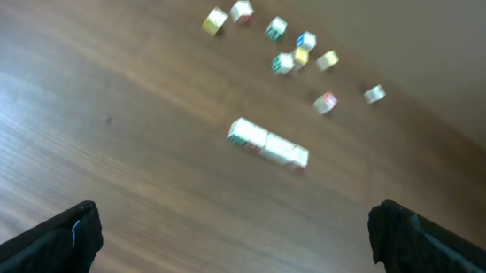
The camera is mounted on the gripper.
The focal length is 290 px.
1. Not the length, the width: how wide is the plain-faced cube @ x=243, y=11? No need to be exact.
Roughly 43 mm
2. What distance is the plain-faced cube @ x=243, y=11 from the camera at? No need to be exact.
Roughly 584 mm
